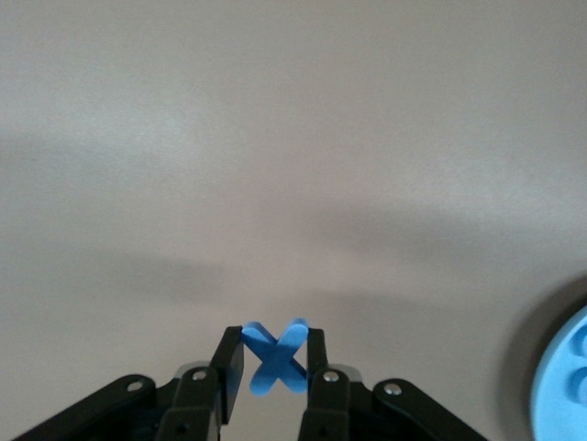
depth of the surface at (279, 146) 256mm
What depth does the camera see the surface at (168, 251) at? 263mm
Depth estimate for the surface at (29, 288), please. 264mm
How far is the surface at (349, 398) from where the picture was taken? 109mm
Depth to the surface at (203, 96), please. 250mm
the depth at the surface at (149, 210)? 259mm
